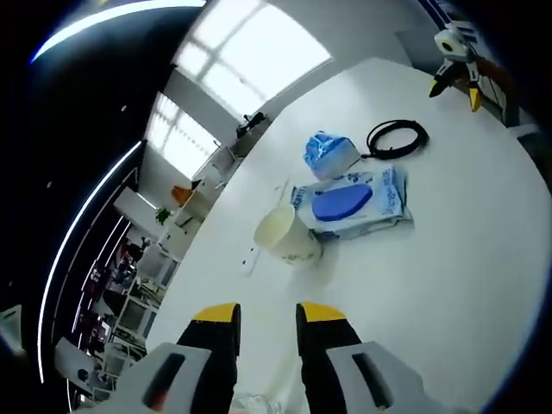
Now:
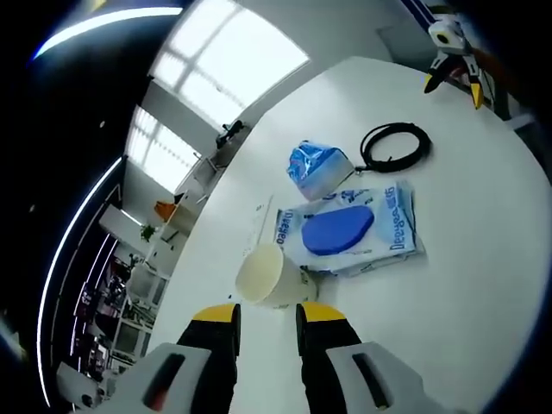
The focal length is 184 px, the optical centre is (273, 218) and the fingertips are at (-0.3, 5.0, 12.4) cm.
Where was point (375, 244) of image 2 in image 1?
[371, 211]
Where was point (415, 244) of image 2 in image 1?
[403, 212]
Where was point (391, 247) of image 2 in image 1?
[383, 213]
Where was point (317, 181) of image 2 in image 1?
[328, 164]
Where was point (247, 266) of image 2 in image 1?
[265, 223]
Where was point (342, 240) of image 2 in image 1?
[345, 209]
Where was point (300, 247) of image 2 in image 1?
[310, 215]
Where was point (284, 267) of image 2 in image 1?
[296, 222]
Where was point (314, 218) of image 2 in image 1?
[323, 194]
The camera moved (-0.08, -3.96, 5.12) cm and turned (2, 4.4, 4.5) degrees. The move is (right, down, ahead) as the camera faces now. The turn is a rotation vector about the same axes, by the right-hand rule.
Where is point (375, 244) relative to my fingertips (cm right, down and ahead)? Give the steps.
Same point in image 1: (371, 211)
Lens distortion: too large to triangulate
Estimated depth ≈ 17.9 cm
Right of the camera ≈ 11.3 cm
Down from the camera ≈ 2.9 cm
Offset = (right, down, depth) − fingertips = (11.3, 2.9, 17.9) − (-0.3, 5.0, 12.4) = (11.6, -2.1, 5.5) cm
Is that point where the fingertips would close? no
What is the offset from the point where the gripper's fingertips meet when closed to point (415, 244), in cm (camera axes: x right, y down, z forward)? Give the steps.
Same point in image 1: (403, 212)
Lens distortion: too large to triangulate
Estimated depth ≈ 14.6 cm
Right of the camera ≈ 14.6 cm
Down from the camera ≈ 2.7 cm
Offset = (right, down, depth) − fingertips = (14.6, 2.7, 14.6) − (-0.3, 5.0, 12.4) = (14.9, -2.3, 2.2) cm
Is that point where the fingertips would close? no
